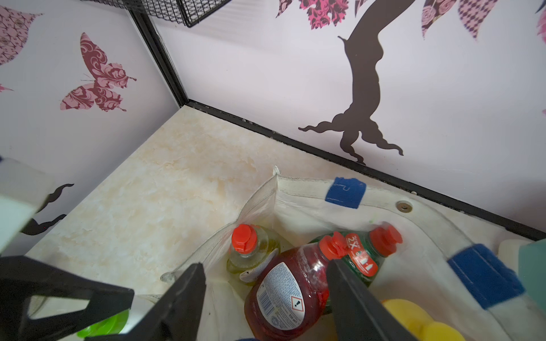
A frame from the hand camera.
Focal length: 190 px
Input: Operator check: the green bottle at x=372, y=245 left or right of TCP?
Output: right
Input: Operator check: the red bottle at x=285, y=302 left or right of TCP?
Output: right
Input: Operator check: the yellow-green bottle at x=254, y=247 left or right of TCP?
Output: left
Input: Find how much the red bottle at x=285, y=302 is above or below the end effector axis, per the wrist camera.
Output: 19.8 centimeters down
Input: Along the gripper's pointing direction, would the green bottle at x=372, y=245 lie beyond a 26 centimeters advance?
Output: no
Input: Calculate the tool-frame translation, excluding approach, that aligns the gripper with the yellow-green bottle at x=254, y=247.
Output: 1.5 centimeters left, then 9.7 centimeters down
